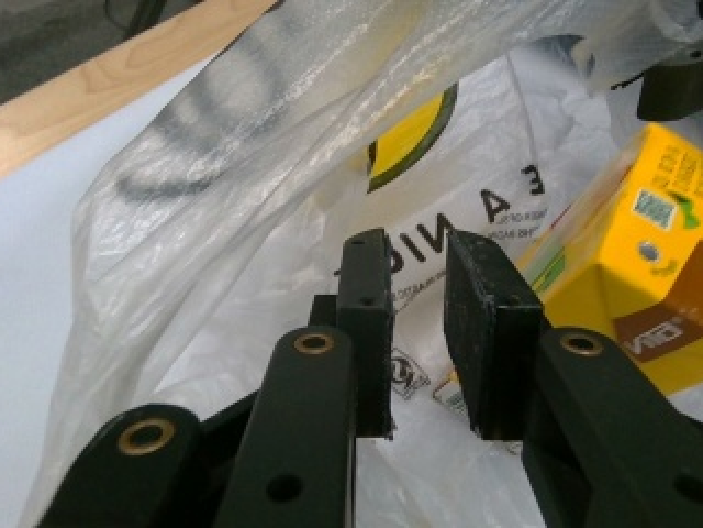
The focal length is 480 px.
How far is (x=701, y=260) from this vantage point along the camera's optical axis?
0.108 metres

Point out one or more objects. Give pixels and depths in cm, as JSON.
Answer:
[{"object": "carton", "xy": [671, 265], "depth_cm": 10.6}]

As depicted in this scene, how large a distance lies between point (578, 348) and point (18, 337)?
19.1 centimetres

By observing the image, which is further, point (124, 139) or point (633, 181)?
point (124, 139)

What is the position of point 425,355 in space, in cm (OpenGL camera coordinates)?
(3.0, -3.8, -19.5)

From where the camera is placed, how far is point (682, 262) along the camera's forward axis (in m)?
0.106

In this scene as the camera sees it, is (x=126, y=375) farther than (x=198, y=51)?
No

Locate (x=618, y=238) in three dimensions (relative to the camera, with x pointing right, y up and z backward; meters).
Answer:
(0.062, 0.006, -0.108)

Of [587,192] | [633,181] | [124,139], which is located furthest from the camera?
[124,139]

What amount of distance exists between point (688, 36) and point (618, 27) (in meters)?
0.025

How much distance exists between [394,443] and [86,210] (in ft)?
0.522

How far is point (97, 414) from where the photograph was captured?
170 mm

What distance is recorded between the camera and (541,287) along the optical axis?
119 millimetres

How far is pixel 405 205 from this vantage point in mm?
202

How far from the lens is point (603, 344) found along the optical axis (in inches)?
2.80

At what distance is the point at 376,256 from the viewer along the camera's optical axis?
9.5 cm

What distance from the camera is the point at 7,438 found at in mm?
162

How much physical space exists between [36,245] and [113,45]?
131.0 centimetres
